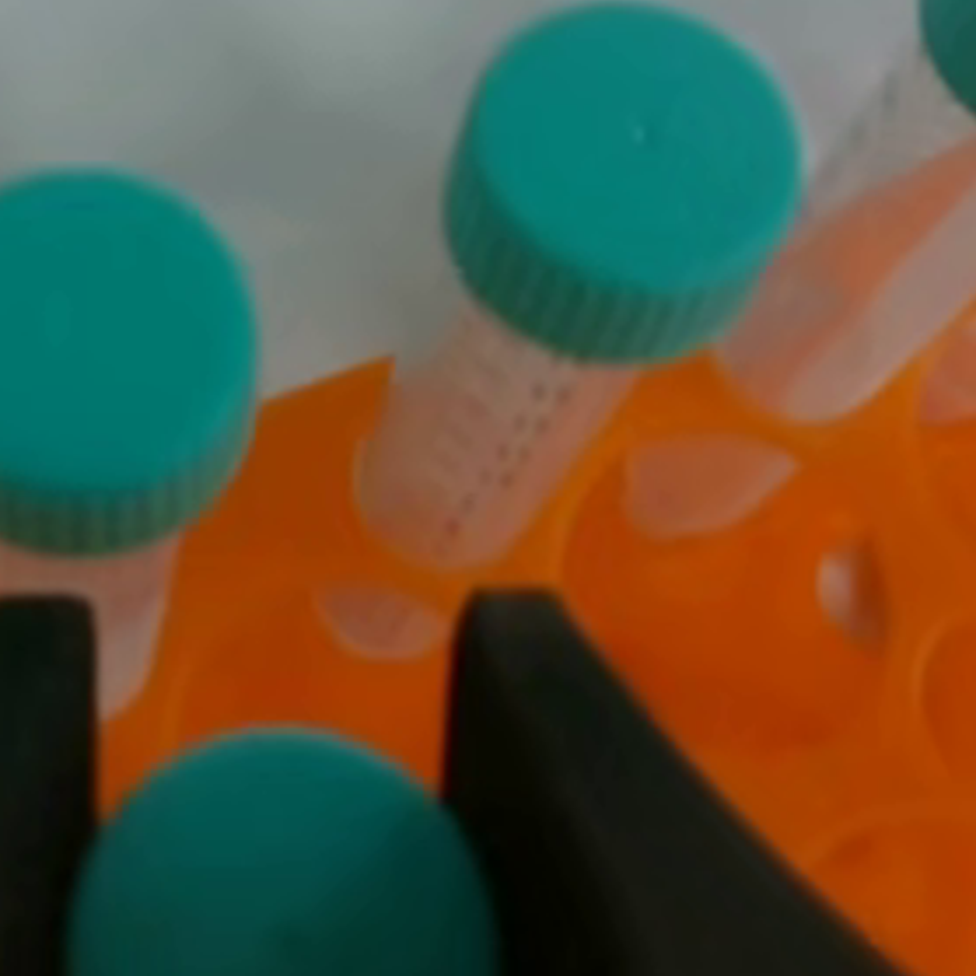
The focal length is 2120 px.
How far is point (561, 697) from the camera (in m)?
0.106
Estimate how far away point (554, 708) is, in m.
0.104
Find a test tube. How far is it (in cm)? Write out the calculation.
Position in the image: (281, 900)
Endpoints: (78, 893), (484, 893)
Span in the image = 484 - 78 = 406 px
Physical span ≈ 2.0 cm
Depth = focal length · physical span / span in the image = 2120 · 2.0 / 406 = 10.4 cm
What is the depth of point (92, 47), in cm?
28.2
